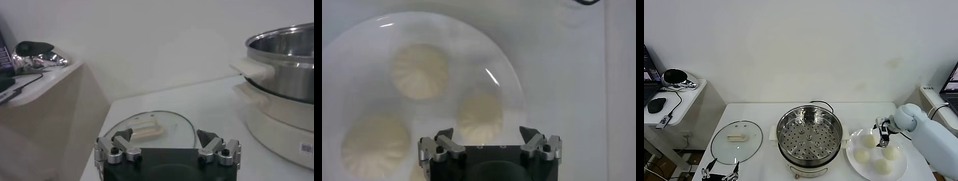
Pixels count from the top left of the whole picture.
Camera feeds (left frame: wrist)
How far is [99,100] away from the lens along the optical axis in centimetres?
76.0

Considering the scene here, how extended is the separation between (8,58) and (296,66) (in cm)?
84.2

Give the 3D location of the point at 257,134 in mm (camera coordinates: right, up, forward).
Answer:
(231, -102, 381)

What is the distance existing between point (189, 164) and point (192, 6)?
597 millimetres

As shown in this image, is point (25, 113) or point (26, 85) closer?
point (26, 85)

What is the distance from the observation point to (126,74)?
709mm

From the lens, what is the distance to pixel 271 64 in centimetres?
28.0

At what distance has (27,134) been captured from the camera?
826 millimetres

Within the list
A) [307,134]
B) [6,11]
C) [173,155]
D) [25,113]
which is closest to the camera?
[173,155]

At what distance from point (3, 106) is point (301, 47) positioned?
711 millimetres

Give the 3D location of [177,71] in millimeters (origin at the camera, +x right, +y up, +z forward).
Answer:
(86, 81, 709)

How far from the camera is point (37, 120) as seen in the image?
0.793m

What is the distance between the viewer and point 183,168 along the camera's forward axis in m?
0.133

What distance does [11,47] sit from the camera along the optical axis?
645 mm

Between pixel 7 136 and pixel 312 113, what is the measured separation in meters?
1.145

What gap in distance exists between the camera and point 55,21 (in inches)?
23.94

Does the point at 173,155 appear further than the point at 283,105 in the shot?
No

